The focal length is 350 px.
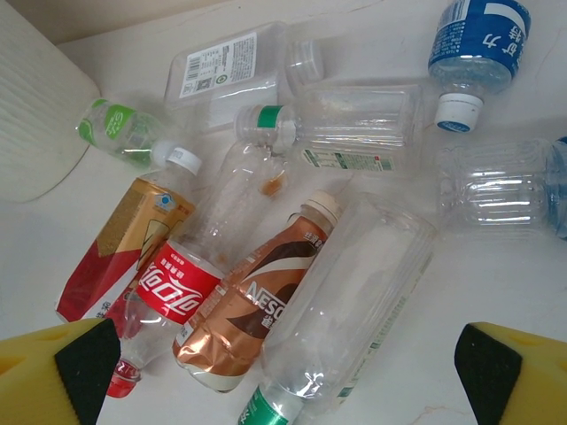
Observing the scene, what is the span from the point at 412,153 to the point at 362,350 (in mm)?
147

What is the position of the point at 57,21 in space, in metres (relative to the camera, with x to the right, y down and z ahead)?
(-0.376, -0.320, 0.577)

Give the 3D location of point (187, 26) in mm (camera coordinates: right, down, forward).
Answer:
(-133, -263, 488)

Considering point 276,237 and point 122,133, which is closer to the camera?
point 276,237

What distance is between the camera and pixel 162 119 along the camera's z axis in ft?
1.301

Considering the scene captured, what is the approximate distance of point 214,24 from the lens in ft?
1.523

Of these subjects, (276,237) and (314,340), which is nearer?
(314,340)

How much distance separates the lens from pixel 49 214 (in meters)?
0.455

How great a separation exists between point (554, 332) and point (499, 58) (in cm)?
18.5

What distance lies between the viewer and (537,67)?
0.907 ft

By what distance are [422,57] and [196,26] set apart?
316mm

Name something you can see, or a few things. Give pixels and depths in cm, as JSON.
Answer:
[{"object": "green cap", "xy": [265, 409], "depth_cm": 21.6}, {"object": "small green-labelled bottle", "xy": [120, 133], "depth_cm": 36.8}, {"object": "bin wall", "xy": [35, 115], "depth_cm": 39.2}, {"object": "blue-labelled bottle", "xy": [478, 40], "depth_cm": 24.3}, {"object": "red Coca-Cola bottle", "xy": [177, 292], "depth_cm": 26.4}]

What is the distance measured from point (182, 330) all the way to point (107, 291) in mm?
86

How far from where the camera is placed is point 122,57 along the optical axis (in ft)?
1.725

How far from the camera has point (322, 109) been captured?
0.998ft

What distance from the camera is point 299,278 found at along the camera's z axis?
0.824 feet

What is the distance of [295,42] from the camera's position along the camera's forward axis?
12.98 inches

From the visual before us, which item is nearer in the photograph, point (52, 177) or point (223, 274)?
point (223, 274)
